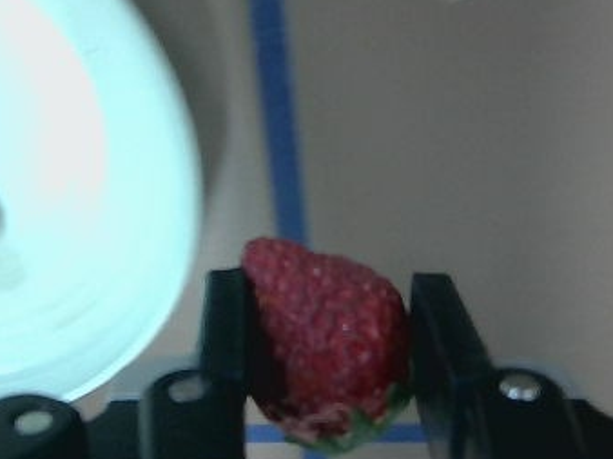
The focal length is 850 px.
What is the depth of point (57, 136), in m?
0.238
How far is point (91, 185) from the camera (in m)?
0.243
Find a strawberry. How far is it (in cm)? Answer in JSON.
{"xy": [330, 378], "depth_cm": 13.5}
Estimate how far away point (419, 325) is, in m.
0.142
